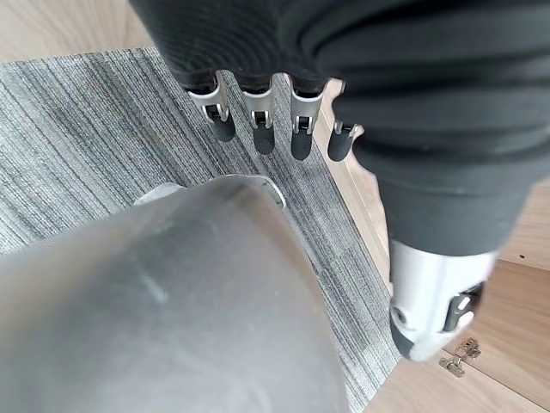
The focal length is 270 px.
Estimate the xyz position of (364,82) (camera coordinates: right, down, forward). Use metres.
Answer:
(0.017, -0.029, 0.056)

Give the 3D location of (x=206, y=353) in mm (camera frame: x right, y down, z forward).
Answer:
(-26, 46, 95)

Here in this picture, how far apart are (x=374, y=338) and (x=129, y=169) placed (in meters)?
0.698

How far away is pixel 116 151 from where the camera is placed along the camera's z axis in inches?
16.43

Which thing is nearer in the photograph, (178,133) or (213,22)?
(213,22)

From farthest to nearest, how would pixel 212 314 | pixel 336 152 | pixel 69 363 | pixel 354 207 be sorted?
pixel 354 207
pixel 336 152
pixel 212 314
pixel 69 363

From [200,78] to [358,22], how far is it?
8.1cm

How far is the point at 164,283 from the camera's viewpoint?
0.109 metres

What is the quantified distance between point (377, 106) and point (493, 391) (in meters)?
0.760

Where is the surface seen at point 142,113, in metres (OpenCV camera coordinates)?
(-0.220, -0.172, 0.425)

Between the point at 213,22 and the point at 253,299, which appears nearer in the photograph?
the point at 213,22

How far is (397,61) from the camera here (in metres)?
0.047

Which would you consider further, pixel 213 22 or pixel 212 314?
pixel 212 314

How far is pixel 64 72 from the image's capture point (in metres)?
0.378

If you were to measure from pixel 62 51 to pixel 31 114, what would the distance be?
0.345 feet

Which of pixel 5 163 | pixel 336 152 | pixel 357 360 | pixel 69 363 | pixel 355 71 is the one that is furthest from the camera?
pixel 357 360

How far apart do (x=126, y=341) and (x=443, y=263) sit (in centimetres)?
9.6

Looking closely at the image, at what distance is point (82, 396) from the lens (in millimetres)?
73

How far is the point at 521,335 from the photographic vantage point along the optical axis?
0.599 meters

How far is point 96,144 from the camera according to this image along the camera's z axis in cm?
40.5

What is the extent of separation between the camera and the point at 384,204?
67mm

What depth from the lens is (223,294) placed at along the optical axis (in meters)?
0.114

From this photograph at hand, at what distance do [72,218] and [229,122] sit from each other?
38.2 centimetres
